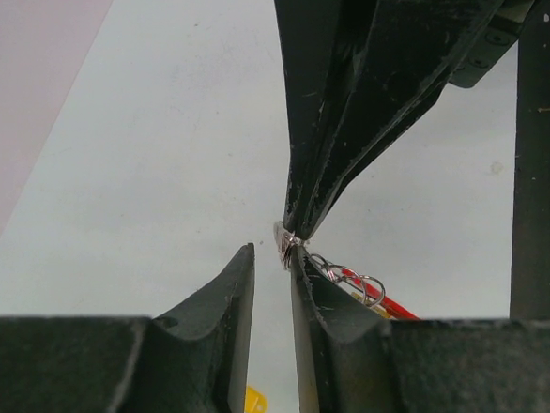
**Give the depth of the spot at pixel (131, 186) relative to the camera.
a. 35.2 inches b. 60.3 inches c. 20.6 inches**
c.

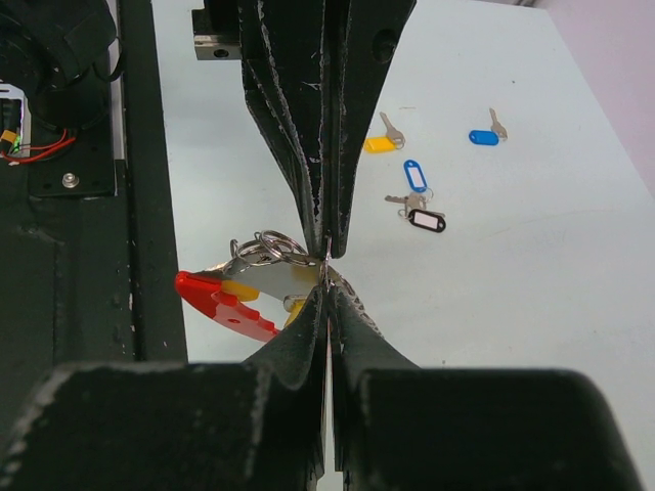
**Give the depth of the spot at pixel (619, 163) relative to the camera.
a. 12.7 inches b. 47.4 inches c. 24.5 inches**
c.

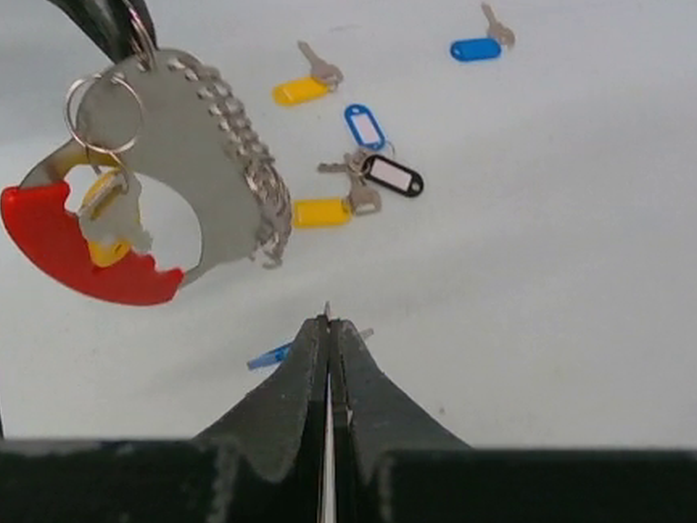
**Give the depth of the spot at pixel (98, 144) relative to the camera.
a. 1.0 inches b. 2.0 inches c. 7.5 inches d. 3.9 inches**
c.

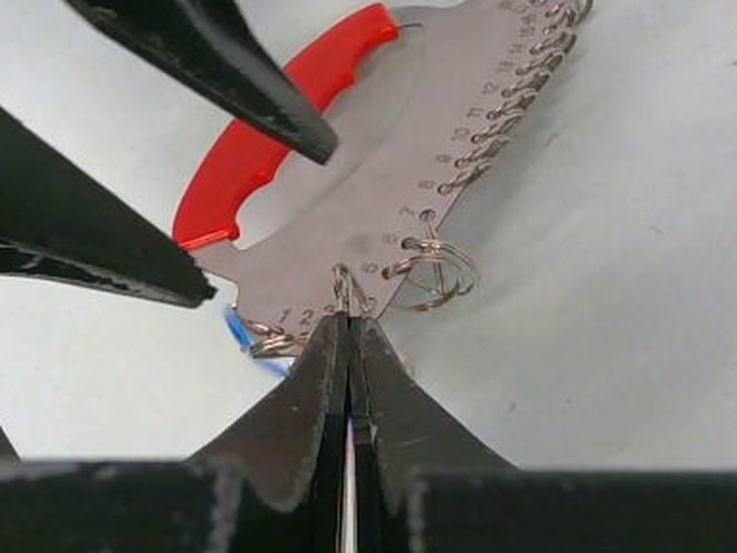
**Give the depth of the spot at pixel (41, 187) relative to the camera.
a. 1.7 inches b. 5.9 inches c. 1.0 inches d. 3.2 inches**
b.

